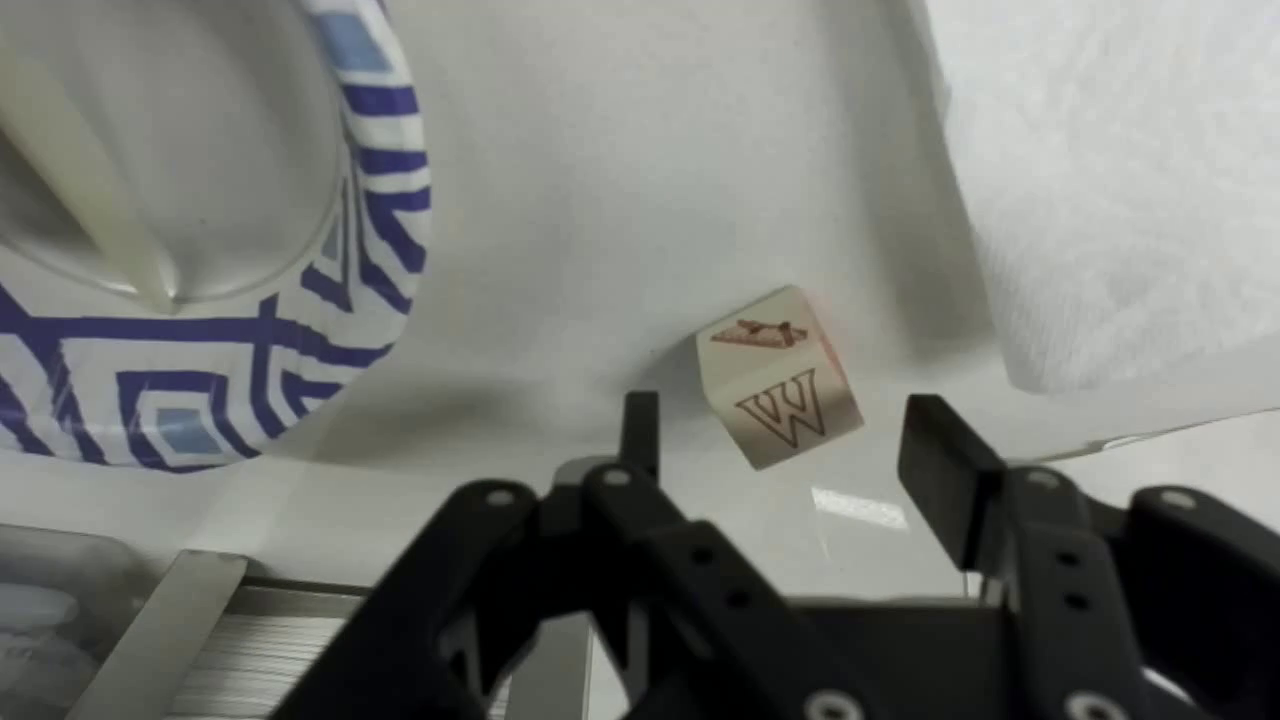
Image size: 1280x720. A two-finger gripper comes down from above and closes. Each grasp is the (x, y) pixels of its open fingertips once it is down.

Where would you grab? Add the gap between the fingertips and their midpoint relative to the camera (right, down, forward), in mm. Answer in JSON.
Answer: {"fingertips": [[686, 399], [866, 312]], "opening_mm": 53, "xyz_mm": [34, -1, 195]}

